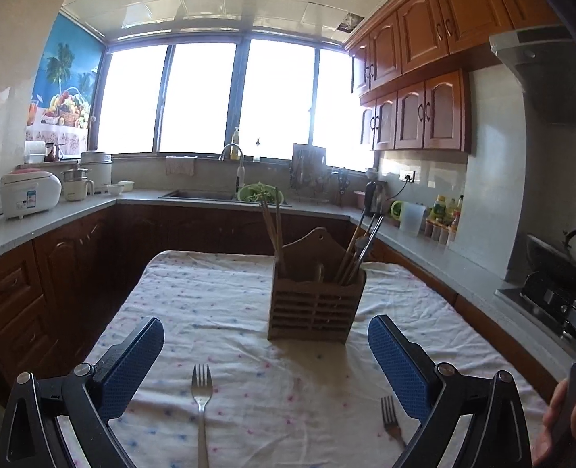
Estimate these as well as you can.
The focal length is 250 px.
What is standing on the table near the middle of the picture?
It is a brown holder with long utensils sticking up out of it.

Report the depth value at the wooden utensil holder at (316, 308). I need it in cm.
38.1 cm

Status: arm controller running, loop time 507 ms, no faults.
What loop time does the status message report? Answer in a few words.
507 ms

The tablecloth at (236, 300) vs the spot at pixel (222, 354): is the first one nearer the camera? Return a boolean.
false

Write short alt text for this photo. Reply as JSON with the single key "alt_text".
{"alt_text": "A kitchen with brown cabinets and bright windows, seen over a table with a brown utensil holder and two dark gripper fingers in front."}

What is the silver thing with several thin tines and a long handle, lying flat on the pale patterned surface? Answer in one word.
Fork

